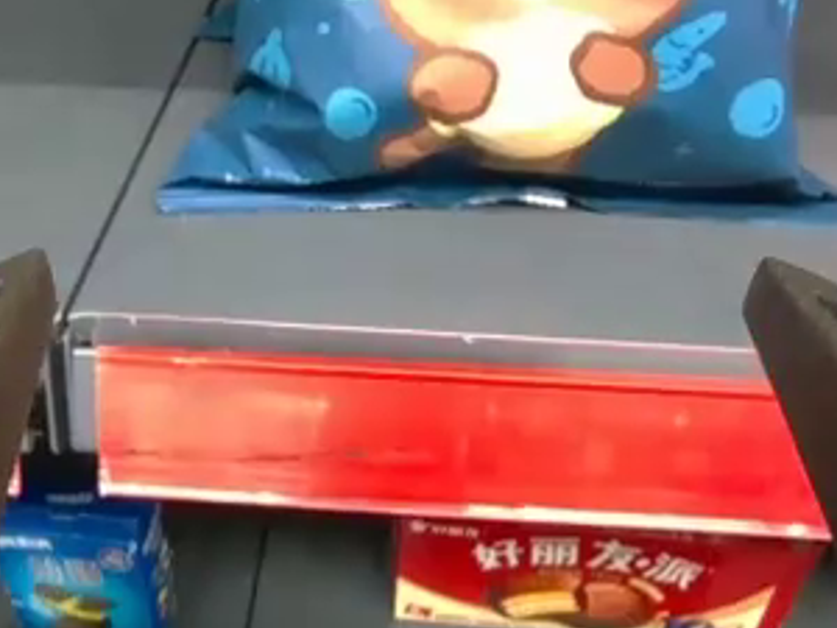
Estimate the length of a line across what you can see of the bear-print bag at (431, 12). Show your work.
Actual size ≈ 16.1 cm
Endpoints: (235, 12), (793, 12)
Size in the image = 793 - 235 = 558 px
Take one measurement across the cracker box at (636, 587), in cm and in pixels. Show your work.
Actual size ≈ 24.3 cm
Endpoints: (398, 574), (793, 597)
Size in the image = √((793 - 398)² + (597 - 574)²) = 396 px
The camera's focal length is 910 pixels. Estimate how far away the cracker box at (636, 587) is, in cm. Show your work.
Depth = focal length · actual size / size in the image = 910 · 24.3 / 396 = 55.8 cm
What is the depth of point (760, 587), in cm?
55.2
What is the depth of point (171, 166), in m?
0.303
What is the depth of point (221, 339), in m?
0.243
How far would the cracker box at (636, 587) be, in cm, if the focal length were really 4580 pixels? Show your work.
Depth = focal length · actual size / size in the image = 4580 · 24.3 / 396 = 281.0 cm
